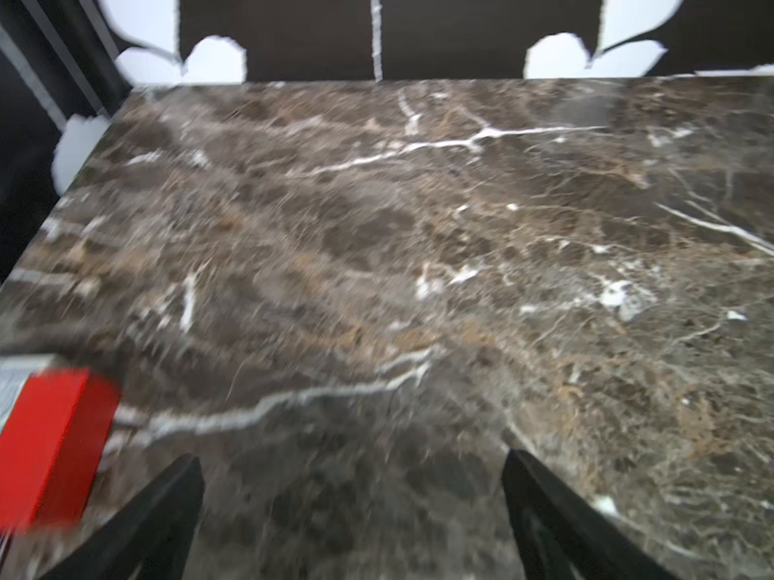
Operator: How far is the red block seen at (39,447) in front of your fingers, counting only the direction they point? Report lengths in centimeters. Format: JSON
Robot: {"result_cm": 3.2}
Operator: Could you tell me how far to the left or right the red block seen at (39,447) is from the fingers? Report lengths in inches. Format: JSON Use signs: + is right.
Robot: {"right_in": -5.2}
